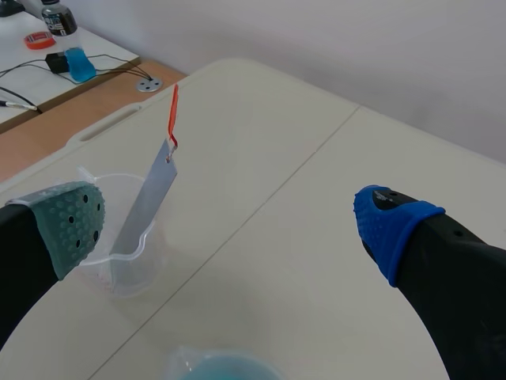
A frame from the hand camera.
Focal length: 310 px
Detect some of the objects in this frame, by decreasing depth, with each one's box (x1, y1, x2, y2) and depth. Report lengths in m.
- red tape roll: [24, 32, 55, 50], 1.039 m
- black power adapter: [45, 51, 70, 74], 0.897 m
- plastic bottle: [42, 0, 96, 82], 0.771 m
- clear plastic beaker: [78, 168, 168, 298], 0.248 m

